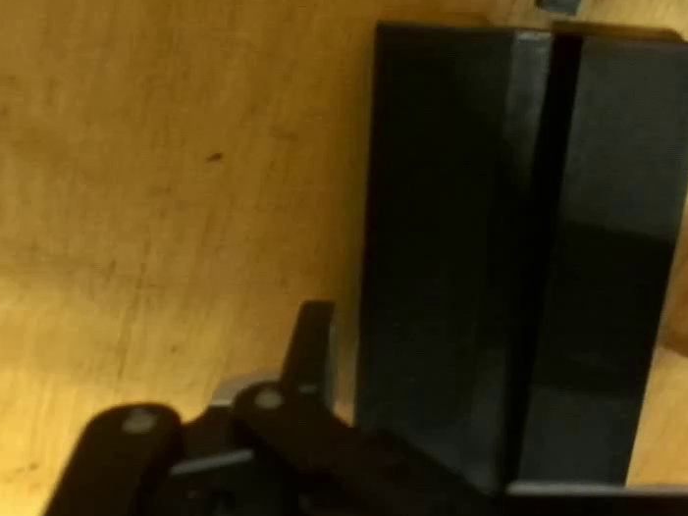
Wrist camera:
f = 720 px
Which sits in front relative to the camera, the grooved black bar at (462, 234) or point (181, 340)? The grooved black bar at (462, 234)
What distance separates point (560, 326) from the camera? Approx. 150mm
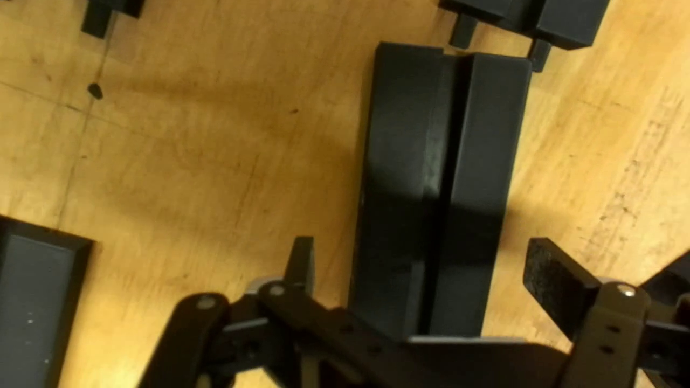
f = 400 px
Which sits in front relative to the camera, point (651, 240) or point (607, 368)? Point (607, 368)
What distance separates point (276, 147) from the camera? Approx. 175mm
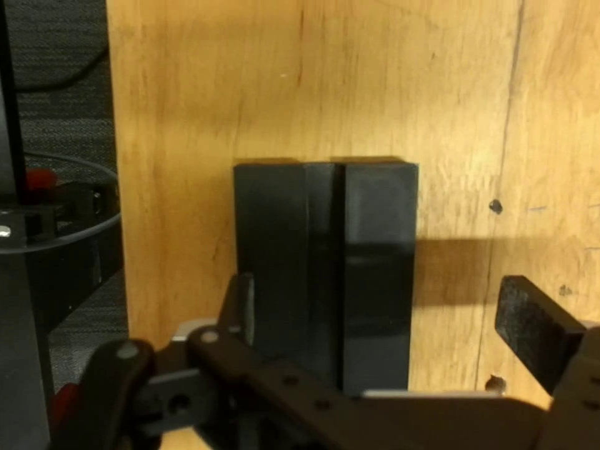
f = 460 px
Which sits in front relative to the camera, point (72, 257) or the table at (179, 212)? The table at (179, 212)
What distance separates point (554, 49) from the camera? Approx. 167mm
